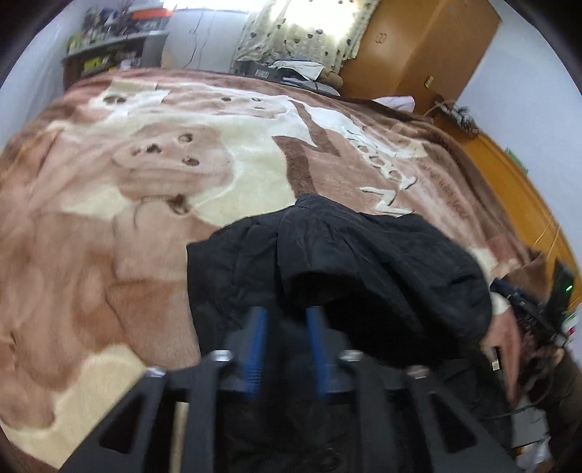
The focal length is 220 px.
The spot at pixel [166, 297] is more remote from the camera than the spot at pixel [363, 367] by 156 millimetres.
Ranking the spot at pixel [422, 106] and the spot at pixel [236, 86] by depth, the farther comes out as the spot at pixel [422, 106].
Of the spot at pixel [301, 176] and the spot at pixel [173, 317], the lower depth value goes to the spot at pixel [173, 317].
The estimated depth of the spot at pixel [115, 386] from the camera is 145 millimetres.
